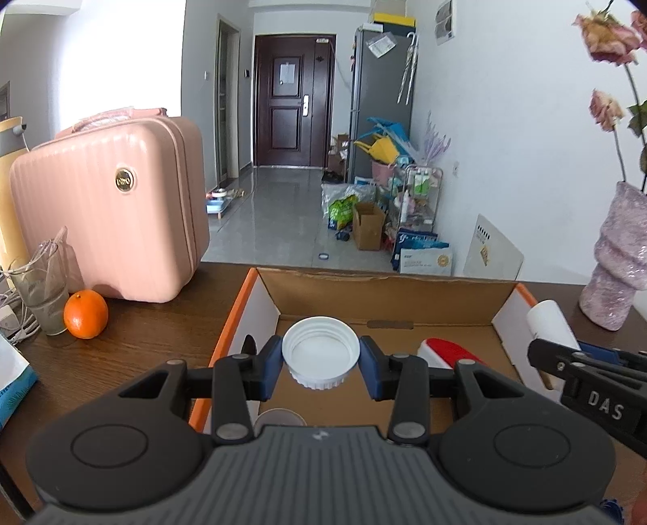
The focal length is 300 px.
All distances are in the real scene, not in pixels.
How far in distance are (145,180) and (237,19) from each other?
4.069 metres

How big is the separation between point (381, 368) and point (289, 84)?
4.683m

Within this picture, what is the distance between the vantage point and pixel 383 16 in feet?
6.991

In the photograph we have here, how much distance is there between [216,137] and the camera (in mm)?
3035

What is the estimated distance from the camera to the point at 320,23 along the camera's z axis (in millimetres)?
3286

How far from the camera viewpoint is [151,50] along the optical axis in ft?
5.774

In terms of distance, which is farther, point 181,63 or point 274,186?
point 274,186

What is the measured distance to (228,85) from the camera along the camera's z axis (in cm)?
320.6

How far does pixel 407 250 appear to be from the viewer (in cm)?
158.6

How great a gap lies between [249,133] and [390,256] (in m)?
3.211

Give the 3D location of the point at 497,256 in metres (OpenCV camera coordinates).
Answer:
(0.734, -0.054, 1.110)

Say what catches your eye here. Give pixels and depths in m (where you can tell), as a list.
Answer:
- glass (39, 290)
- dark wooden table (154, 322): 0.340 m
- blue tissue pack (10, 384)
- white screw lid (320, 351): 0.141 m
- pink suitcase (109, 214): 0.286 m
- open cardboard box (387, 290): 0.340 m

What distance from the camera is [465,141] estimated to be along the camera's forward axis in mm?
1446

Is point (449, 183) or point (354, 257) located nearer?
point (449, 183)

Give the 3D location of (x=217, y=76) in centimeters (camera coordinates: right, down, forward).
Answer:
(-116.8, -217.0, 274.8)

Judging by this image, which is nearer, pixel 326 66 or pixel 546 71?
pixel 546 71

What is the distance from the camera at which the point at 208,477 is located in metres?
0.043

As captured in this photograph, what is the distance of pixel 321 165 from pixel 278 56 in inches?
73.63
